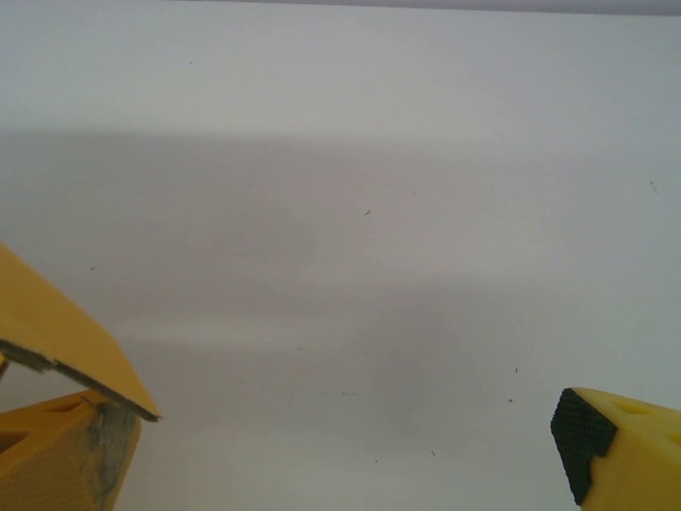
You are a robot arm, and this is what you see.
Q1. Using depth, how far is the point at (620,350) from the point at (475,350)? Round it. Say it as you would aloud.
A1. eight centimetres

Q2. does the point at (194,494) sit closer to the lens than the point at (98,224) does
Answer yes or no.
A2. yes

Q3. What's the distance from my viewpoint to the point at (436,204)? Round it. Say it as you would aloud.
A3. twenty-eight centimetres

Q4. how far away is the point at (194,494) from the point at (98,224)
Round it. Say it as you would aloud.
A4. eighteen centimetres

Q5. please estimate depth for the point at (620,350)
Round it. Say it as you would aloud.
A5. twenty-three centimetres

